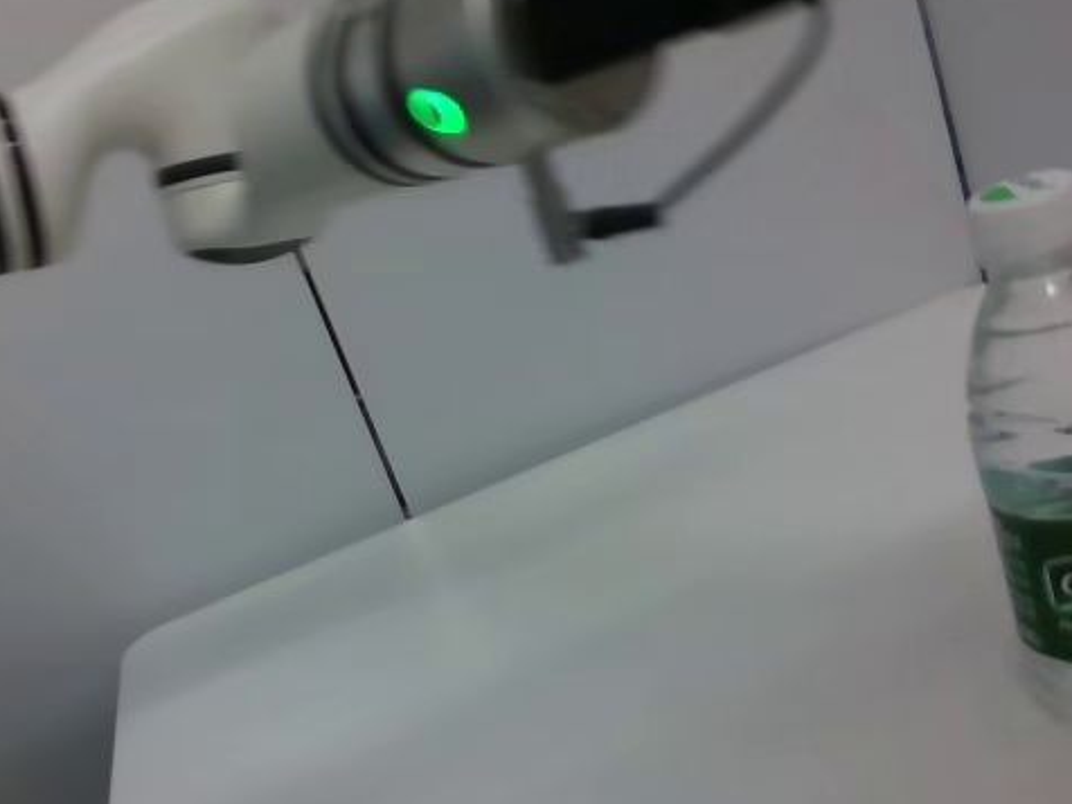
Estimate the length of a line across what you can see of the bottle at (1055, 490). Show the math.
Actual span ≈ 18.1 cm
Opposite edges: (1055, 170), (1055, 715)
Span in the image = 715 - 170 = 545 px
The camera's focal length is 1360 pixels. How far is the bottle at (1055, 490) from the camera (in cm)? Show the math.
Distance = focal length × actual span / span in the image = 1360 × 18.1 / 545 = 45.2 cm
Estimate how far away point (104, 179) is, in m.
0.793
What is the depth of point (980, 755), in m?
0.465
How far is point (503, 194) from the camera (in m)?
0.830
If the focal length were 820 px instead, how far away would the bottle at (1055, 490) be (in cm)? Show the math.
Distance = focal length × actual span / span in the image = 820 × 18.1 / 545 = 27.2 cm
